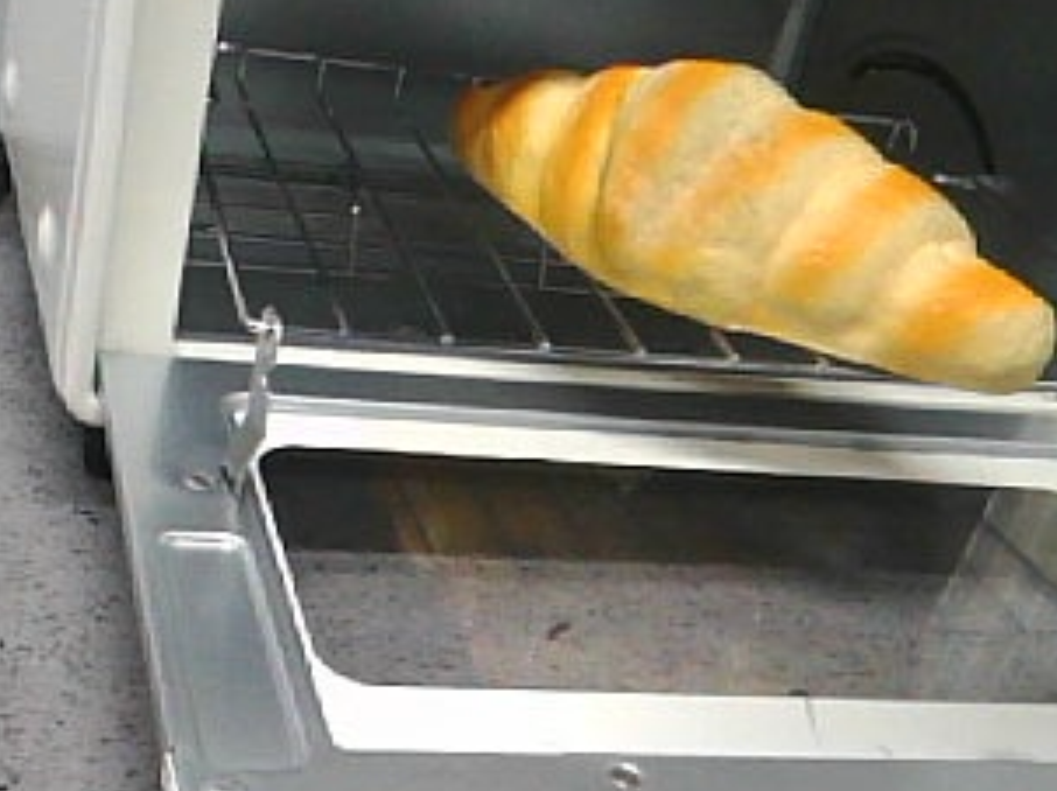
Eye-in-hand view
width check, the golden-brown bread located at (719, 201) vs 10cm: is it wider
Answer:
No
